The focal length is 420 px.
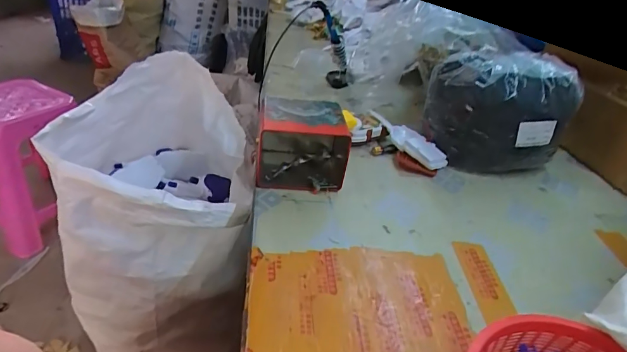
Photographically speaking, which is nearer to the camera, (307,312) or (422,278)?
(307,312)

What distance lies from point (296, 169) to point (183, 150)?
285 mm

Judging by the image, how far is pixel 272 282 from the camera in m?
0.45

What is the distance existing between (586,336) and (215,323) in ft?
1.89

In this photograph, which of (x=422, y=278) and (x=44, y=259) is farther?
(x=44, y=259)

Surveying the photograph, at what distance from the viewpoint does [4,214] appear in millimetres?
1245

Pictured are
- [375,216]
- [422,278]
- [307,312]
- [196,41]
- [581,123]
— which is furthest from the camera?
[196,41]

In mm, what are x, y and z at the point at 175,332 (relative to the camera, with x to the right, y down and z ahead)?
(-231, 261, 696)

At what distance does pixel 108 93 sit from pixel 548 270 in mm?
684

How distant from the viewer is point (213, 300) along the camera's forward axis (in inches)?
26.91

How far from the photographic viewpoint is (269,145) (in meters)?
0.70

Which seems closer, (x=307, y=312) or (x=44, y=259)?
(x=307, y=312)

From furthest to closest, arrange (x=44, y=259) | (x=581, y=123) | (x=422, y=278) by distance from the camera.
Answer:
(x=44, y=259) → (x=581, y=123) → (x=422, y=278)

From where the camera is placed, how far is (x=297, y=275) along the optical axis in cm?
45.7

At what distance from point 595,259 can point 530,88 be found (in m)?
0.25

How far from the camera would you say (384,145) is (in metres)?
0.72

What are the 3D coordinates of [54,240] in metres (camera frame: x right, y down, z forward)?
(-0.841, 0.211, 1.355)

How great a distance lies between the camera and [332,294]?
44.7 cm

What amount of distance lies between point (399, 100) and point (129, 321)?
0.69m

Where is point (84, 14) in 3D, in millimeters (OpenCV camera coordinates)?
(-871, -613, 1589)

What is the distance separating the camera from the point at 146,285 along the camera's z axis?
595 mm

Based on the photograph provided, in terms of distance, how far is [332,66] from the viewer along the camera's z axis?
3.348ft

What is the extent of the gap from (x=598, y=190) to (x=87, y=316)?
0.87 m
